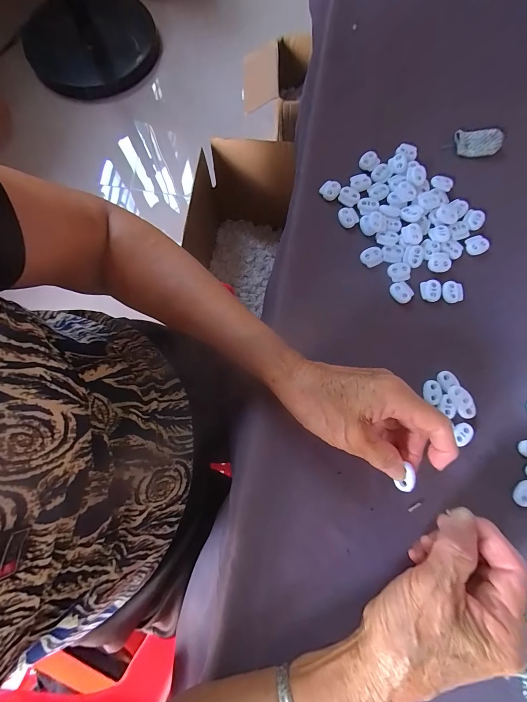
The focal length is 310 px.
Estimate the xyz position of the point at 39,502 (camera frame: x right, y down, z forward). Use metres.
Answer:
(-0.133, 0.090, 0.183)

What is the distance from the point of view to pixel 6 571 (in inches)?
6.84

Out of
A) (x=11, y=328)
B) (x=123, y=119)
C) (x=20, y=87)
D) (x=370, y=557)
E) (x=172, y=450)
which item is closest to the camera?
(x=11, y=328)

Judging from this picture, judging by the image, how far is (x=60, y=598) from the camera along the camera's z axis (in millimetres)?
218

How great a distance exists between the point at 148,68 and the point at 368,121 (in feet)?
3.373

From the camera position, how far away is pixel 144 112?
3.827 ft

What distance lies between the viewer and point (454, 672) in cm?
17.6

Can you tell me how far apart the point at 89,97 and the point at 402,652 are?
4.960 feet

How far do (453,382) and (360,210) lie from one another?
197mm

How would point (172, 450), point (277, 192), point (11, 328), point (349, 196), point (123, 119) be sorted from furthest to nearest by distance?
point (123, 119) > point (277, 192) > point (349, 196) > point (172, 450) > point (11, 328)

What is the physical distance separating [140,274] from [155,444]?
15.2cm

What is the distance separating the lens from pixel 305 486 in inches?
10.86

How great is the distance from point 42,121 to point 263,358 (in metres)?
1.471

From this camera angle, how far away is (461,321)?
11.91 inches

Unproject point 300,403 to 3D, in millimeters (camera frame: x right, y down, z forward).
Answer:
(27, 38, 226)

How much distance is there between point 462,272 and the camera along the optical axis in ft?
1.024

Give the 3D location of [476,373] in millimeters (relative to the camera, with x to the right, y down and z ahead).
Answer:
(202, 21, 292)

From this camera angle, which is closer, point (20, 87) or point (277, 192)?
point (277, 192)

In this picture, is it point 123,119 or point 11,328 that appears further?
point 123,119

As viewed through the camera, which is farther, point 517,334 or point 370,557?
point 517,334

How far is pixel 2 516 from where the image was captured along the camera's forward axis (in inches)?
6.65

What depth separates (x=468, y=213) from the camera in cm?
32.4

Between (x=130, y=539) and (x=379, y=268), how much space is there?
1.115ft
